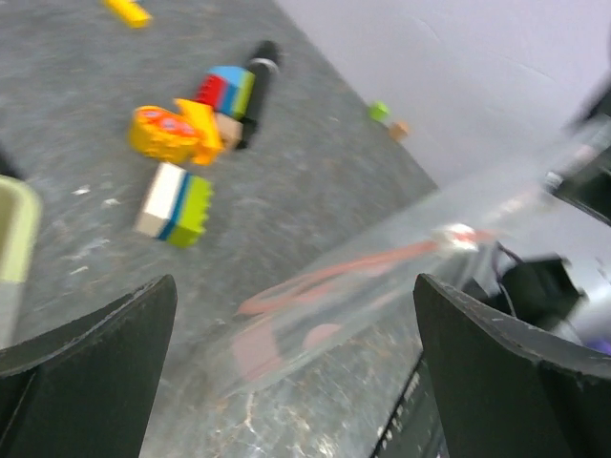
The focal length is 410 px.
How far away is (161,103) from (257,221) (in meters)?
0.177

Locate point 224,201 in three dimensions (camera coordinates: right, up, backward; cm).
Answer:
(-8.8, 2.9, -44.6)

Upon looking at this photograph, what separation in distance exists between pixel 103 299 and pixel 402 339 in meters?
0.338

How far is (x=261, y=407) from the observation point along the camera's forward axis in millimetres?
343

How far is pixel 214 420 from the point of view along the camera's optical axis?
0.315 metres

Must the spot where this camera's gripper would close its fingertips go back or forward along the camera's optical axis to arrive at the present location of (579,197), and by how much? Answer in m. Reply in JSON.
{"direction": "forward", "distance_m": 0.076}

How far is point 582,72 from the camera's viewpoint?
65.9 centimetres

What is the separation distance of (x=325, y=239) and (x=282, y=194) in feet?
0.253

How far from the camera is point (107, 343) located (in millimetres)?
94

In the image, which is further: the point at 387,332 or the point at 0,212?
the point at 387,332

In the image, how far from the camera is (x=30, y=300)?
284 mm

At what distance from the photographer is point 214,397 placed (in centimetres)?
32.5

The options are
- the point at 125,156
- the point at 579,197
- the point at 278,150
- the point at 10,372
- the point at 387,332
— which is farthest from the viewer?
the point at 278,150

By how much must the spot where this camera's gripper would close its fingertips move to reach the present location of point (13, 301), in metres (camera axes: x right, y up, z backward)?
(-0.143, -0.018, -0.054)

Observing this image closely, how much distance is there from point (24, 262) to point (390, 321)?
0.395m

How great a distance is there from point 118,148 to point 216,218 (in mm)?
116

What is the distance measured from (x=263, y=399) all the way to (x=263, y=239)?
0.548ft

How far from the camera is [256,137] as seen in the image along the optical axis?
54.1 centimetres

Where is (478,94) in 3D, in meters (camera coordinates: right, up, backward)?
(0.311, 0.241, -0.744)

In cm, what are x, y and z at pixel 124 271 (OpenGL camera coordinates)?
(-14.9, -3.5, -33.7)

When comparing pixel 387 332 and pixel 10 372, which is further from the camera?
pixel 387 332

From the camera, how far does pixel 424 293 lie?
13.5 cm

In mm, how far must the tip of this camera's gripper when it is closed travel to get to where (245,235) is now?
295

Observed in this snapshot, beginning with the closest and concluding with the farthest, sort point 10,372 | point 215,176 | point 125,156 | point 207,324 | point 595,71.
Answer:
point 10,372 < point 207,324 < point 125,156 < point 215,176 < point 595,71

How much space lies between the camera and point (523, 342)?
3.30 inches

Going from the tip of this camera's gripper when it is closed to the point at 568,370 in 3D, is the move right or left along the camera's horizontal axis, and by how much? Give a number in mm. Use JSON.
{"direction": "right", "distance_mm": 46}

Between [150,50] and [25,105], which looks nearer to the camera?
[25,105]
